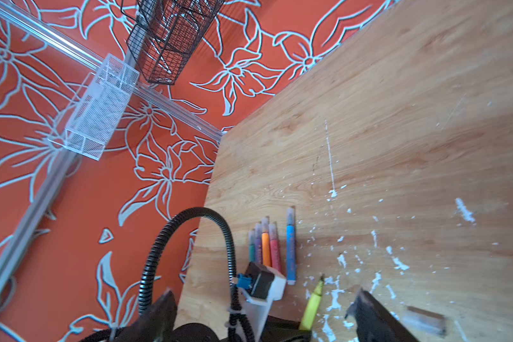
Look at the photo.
Which side of the yellow pen at x=311, y=308 is its near side to the gripper, right or left, as the camera sees it?
a) left
b) right
a) left
Would you agree or disagree that, from the camera's view, the blue pen at x=290, y=258 is not on the gripper's right?
a) disagree
b) agree
a) disagree
Viewing the camera frame correctly, on which side of the gripper is the blue pen at x=290, y=258, right or left?
a) right
b) left
a) right
